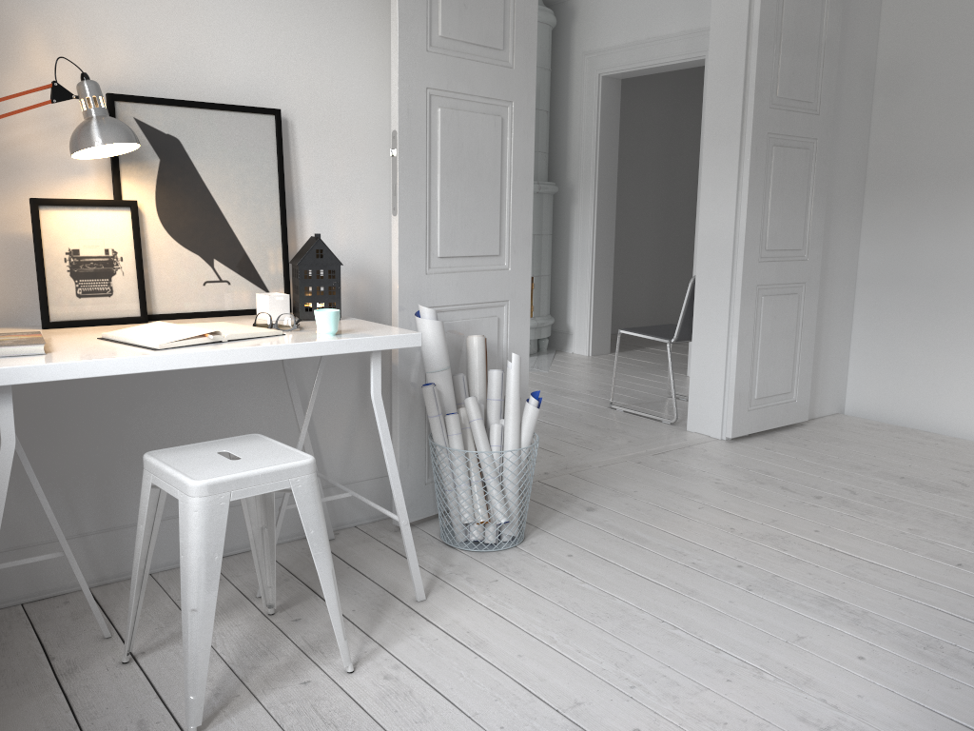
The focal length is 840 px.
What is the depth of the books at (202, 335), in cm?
207.2
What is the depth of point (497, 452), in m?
2.828
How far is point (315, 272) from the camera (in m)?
2.401
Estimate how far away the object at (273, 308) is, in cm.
244.7
